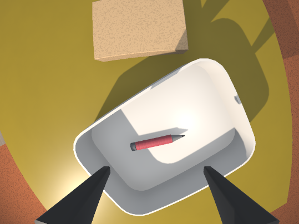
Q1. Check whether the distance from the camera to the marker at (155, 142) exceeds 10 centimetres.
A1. yes

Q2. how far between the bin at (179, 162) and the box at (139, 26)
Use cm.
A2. 23.2 centimetres

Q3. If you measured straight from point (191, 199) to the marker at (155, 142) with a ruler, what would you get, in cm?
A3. 16.3 centimetres

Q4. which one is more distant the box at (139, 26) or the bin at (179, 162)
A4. the bin

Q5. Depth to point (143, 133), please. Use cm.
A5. 27.2 centimetres

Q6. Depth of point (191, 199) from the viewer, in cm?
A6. 30.3 centimetres

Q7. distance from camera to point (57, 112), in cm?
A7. 27.3 centimetres

